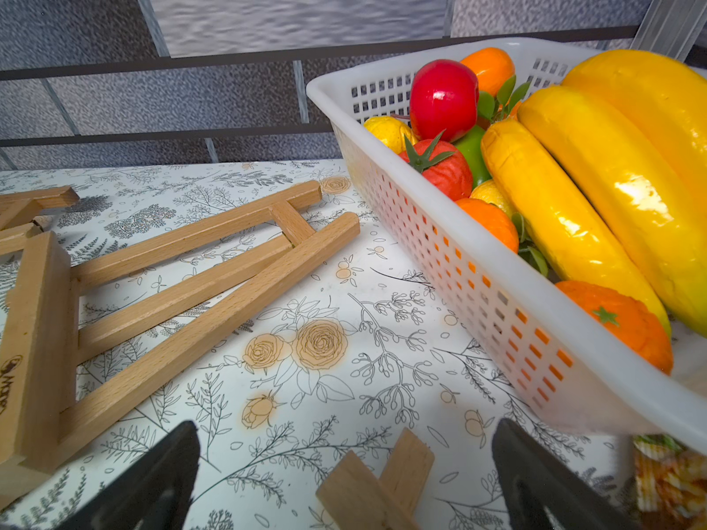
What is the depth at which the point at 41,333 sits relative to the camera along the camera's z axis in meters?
0.174

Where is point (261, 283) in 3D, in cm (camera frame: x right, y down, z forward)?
(-6.9, 1.3, 22.0)

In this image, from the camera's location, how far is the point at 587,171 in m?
0.184

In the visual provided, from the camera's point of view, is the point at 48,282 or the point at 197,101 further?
the point at 197,101

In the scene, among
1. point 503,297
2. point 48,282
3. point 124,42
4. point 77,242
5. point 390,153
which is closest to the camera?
point 503,297

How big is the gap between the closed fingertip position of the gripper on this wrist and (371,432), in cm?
8.6

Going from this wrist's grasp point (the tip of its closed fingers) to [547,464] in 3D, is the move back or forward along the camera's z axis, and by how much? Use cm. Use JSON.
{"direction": "back", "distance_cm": 1.7}

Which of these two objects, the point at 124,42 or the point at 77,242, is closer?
the point at 77,242

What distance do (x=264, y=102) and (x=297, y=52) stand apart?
7.6 centimetres

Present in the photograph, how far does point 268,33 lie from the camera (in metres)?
0.366

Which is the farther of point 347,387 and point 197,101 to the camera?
point 197,101

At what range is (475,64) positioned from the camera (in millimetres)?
280

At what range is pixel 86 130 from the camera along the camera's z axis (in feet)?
1.447

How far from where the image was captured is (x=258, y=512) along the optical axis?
0.147 metres

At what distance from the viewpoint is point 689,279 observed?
0.528 feet

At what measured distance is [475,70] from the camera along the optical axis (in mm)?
280

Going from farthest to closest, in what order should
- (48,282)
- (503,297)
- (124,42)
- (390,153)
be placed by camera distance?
(124,42) > (48,282) > (390,153) > (503,297)

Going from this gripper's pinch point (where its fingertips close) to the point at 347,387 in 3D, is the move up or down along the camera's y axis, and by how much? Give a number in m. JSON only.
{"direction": "down", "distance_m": 0.022}

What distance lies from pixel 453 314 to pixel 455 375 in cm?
4.5

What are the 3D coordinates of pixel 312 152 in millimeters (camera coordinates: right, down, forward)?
(-63, -160, 454)

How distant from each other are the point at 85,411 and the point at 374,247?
228 millimetres

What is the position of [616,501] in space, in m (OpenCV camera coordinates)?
(0.125, 0.105, 0.145)

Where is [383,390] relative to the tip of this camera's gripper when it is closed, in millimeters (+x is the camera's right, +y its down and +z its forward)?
(21, 22, 93)

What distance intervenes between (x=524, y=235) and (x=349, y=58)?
1.028 ft

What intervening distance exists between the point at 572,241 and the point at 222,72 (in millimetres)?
433

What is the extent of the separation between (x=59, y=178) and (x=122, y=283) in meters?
0.290

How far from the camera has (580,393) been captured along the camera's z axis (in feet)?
0.395
